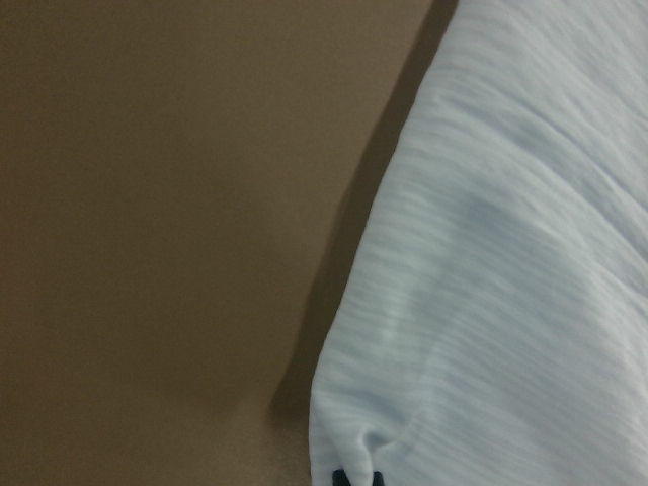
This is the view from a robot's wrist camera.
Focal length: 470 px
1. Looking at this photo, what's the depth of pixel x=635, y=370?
17.1 cm
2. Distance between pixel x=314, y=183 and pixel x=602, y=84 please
11.0 cm
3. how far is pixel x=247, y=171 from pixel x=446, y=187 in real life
6.4 cm
